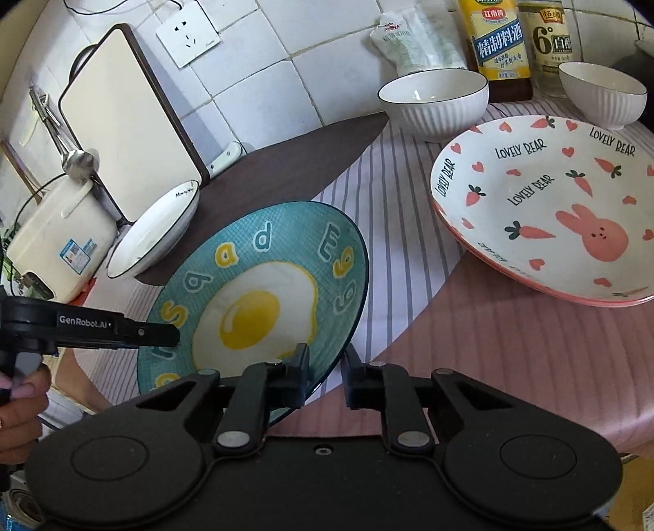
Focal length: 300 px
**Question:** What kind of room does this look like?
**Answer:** A kitchen with tiled walls

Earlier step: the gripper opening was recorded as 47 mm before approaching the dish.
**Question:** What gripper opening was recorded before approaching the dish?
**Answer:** The recorded gripper opening was 47 mm.

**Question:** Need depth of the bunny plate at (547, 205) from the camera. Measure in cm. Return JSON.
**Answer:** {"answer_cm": 16.3}

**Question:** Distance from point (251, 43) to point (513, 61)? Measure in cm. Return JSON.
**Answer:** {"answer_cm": 34.9}

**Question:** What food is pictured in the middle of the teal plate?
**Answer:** A fried egg

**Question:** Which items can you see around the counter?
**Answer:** There are decorated plates, white bowls, a cutting board, a white cooker, a ladle, bottles and a black gripper.

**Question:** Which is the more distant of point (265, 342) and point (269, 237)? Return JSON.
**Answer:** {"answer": "point (269, 237)"}

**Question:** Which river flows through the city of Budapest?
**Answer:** The Danube flows through Budapest.

